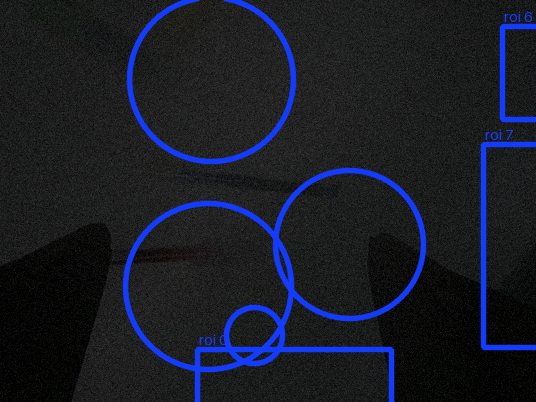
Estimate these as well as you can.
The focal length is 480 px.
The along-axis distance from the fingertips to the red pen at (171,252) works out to 4 inches.
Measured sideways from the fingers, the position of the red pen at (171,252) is 2 inches to the left.
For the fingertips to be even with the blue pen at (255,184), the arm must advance 5 inches.
